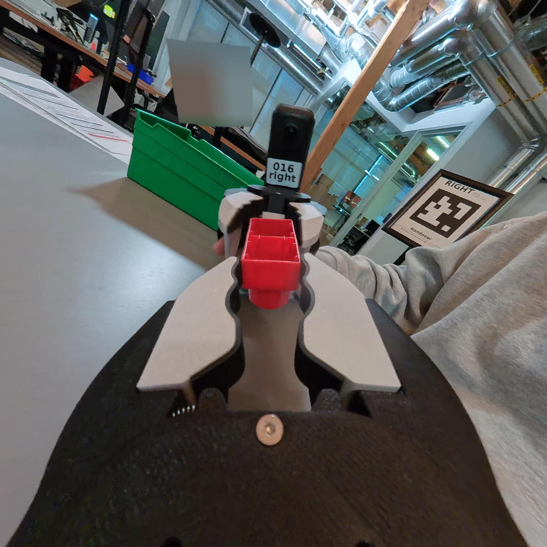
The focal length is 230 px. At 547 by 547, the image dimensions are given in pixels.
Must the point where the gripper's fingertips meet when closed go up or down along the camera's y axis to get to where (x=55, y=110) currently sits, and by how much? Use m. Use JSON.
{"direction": "up", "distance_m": 0.297}

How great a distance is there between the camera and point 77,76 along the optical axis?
111.04 inches

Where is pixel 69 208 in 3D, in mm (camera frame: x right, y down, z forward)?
(-213, -68, 240)

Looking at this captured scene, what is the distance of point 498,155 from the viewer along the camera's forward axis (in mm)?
2598

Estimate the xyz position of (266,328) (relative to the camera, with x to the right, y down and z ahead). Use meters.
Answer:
(-0.008, 0.065, 0.271)

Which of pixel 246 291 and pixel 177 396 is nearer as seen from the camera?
pixel 177 396

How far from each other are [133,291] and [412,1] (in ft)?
11.53

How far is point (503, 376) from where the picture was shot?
243 millimetres

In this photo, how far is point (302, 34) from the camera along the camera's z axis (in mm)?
4020

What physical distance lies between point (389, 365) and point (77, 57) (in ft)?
10.31

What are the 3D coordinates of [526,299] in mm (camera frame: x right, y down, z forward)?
(295, 31, 268)

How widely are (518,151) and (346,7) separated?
117.61 inches

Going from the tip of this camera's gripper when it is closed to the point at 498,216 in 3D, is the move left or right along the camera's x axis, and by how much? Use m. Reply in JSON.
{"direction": "right", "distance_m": 2.440}

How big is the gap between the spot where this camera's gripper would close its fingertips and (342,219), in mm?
4998

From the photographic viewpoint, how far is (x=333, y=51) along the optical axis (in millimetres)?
3821

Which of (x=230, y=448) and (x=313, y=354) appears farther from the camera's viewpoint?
(x=313, y=354)

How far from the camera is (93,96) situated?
7.817ft

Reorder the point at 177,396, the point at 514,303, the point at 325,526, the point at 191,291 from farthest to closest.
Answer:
1. the point at 514,303
2. the point at 191,291
3. the point at 177,396
4. the point at 325,526

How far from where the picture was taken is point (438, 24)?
1913 mm

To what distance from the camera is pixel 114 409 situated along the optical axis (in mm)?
57

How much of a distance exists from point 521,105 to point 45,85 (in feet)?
11.32

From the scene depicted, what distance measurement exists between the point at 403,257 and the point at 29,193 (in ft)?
3.33

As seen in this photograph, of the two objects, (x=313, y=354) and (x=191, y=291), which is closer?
(x=313, y=354)

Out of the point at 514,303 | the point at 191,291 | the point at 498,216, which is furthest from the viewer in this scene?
the point at 498,216

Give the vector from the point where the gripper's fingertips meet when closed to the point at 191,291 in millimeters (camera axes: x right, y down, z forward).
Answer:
(-33, 17, -47)

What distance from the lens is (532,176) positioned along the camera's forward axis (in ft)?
7.33
